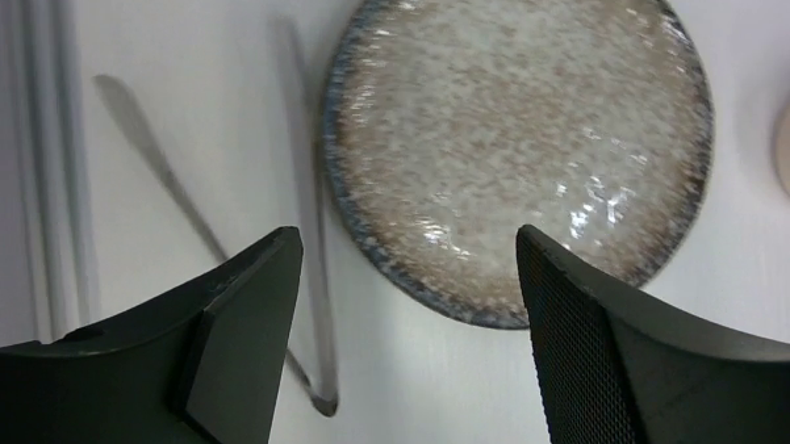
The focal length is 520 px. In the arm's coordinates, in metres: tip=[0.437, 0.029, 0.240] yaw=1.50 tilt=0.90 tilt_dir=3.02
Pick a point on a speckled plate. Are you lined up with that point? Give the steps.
Speckled plate: pixel (518, 82)
Spot straight below the gripper: (389, 207)
Error right in the image ≈ 0.092 m
Error up in the image ≈ 0.088 m
Image right, in the arm's axes = (cos(yaw), sin(yaw)) = (cos(1.50), sin(1.50)) = (0.071, 0.997)
Image up, in the arm's axes = (-sin(yaw), cos(yaw)) = (-0.997, 0.071)
Move = error right × image right + error up × image up = 0.092 × (0.071, 0.997) + 0.088 × (-0.997, 0.071) = (-0.081, 0.098) m
Goal = tip + move = (0.437, 0.029) + (-0.081, 0.098) = (0.356, 0.127) m
Length of the move = √((-0.081)² + 0.098²) = 0.127 m
Lined up (within 0.02 m)? 0.127 ≥ 0.02, so no
